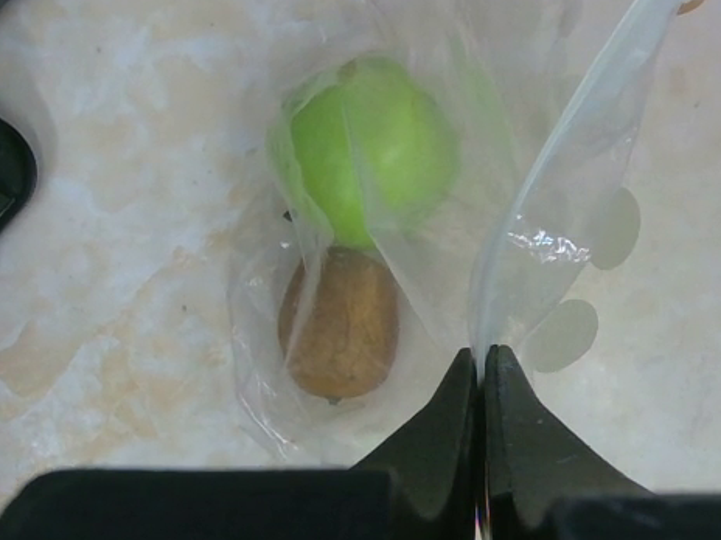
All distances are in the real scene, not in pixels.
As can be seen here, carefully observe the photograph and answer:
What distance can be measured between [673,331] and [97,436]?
29.1 cm

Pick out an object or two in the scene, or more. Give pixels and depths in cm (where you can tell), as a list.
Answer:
- clear zip-top bag [687,213]
- green round fruit [364,151]: 28.1 cm

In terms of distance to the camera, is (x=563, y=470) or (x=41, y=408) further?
(x=41, y=408)

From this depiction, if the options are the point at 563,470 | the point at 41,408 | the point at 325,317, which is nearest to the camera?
the point at 563,470

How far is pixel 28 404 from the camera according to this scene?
12.94 inches

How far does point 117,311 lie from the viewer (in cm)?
33.1

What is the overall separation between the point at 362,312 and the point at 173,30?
0.530ft

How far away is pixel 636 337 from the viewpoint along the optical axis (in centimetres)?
34.2

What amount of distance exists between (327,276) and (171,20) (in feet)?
0.47

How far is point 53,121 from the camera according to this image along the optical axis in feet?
1.09

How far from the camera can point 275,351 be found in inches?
13.14

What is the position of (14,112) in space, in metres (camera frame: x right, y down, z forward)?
(-0.151, -0.070, 0.331)

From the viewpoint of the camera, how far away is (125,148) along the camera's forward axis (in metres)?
0.33

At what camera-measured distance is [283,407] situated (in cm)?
33.3

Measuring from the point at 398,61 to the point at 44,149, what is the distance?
0.539 ft

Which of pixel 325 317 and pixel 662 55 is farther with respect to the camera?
pixel 662 55

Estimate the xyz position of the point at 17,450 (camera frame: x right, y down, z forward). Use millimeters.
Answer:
(-149, 81, 328)

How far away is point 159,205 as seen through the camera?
13.10 inches
